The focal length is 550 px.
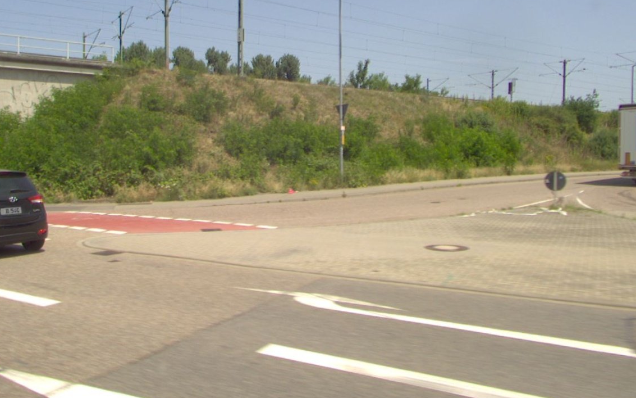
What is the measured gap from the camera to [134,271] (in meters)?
8.40

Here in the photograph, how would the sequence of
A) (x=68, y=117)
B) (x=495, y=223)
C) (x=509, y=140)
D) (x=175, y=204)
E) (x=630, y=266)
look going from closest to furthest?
(x=630, y=266) → (x=495, y=223) → (x=175, y=204) → (x=68, y=117) → (x=509, y=140)

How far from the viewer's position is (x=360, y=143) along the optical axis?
31242 mm

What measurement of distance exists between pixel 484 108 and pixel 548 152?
21.5ft

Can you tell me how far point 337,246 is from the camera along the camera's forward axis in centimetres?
1113

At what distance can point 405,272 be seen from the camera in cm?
854

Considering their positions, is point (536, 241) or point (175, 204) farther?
point (175, 204)

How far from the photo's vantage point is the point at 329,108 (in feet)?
122

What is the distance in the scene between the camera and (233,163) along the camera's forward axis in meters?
24.4

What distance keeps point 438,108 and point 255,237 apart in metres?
37.8

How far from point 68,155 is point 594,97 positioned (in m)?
53.2

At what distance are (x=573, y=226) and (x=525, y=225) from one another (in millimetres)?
1059

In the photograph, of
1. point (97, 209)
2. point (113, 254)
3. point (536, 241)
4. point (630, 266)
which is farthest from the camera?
point (97, 209)

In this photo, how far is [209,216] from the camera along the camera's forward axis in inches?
647

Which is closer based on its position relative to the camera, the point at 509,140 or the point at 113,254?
the point at 113,254

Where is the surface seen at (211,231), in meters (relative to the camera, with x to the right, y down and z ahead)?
(-2.60, 0.77, 13.30)

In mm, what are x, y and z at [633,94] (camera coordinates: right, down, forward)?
(25885, -8396, 49330)

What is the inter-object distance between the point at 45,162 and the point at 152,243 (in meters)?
12.9

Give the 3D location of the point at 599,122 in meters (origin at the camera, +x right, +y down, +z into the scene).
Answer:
(27.94, -7.49, 59.48)

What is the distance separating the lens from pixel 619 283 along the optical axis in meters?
7.96

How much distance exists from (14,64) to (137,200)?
12537mm

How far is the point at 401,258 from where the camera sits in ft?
32.5

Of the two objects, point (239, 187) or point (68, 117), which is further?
point (68, 117)
